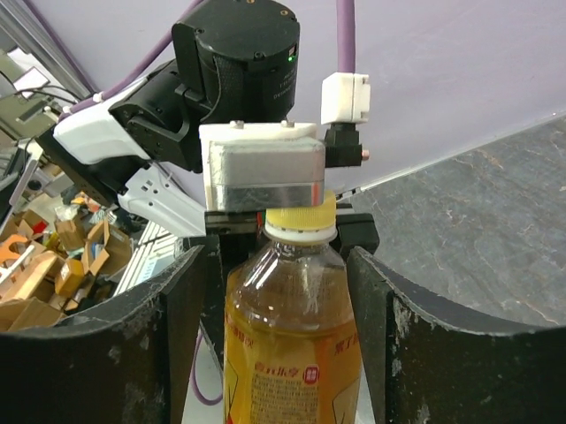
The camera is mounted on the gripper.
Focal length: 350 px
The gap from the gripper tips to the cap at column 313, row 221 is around 24 millimetres.
